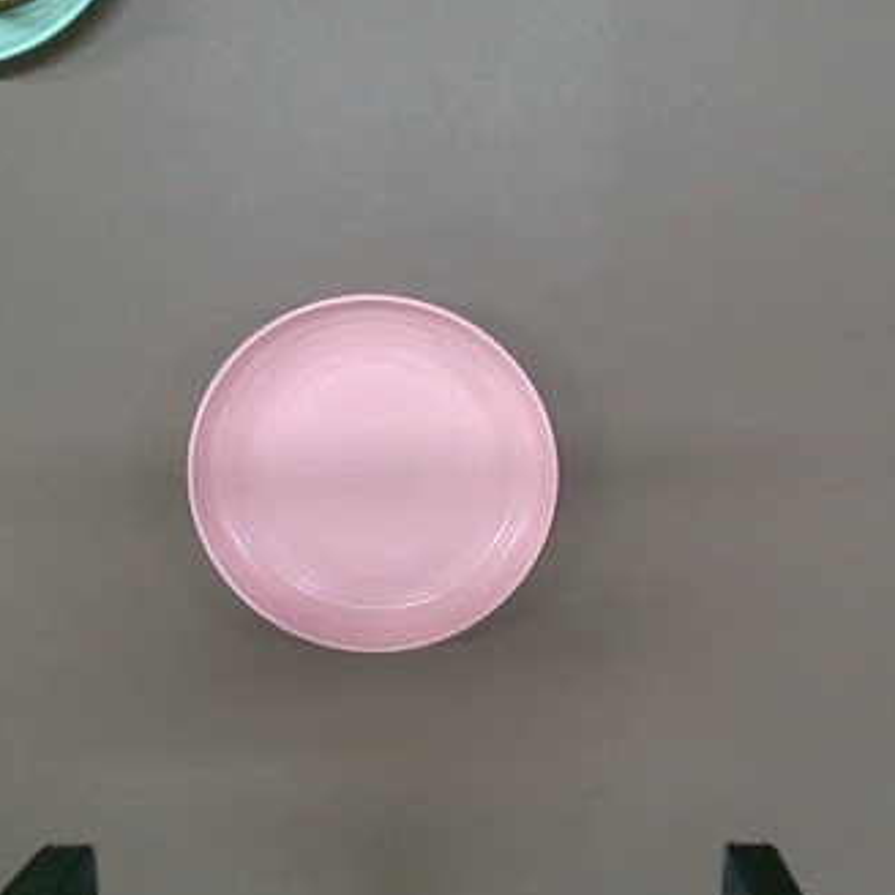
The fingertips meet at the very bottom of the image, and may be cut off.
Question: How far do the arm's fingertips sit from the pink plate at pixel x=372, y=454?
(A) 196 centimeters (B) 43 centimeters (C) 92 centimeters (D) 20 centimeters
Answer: (B)

